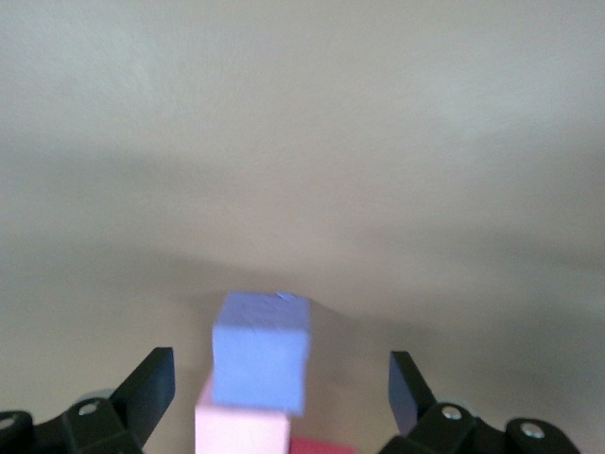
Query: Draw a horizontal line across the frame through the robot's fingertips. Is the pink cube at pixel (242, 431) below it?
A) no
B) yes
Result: B
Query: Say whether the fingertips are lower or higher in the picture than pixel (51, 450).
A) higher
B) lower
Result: A
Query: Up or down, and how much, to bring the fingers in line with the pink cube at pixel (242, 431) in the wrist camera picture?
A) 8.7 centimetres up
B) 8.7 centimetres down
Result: B
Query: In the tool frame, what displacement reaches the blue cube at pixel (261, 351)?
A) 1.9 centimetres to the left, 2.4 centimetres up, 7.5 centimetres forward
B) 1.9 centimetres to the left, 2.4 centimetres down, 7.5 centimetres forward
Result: B
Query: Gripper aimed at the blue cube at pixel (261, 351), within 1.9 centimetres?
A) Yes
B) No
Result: B
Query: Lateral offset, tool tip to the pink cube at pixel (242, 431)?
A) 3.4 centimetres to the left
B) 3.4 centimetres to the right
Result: A
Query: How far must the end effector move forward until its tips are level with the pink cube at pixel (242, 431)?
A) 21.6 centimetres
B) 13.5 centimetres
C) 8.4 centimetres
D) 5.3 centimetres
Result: C
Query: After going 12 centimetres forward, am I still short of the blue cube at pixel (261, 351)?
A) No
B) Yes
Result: A
